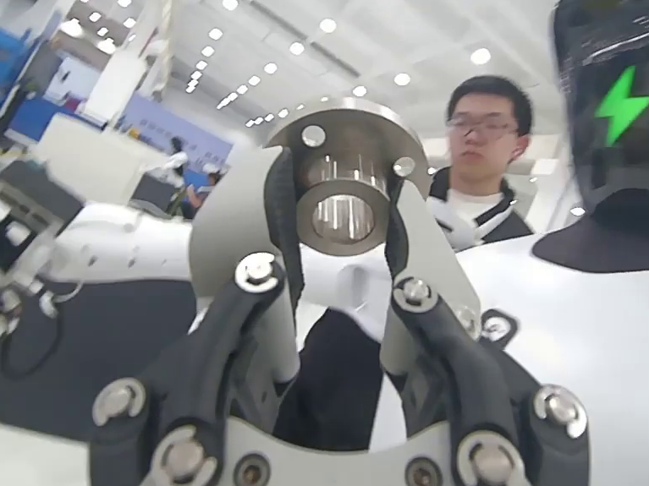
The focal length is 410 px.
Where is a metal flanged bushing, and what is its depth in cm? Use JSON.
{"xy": [348, 145], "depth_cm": 12.7}
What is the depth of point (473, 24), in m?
5.546
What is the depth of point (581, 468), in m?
0.063
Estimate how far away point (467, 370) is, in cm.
7.2
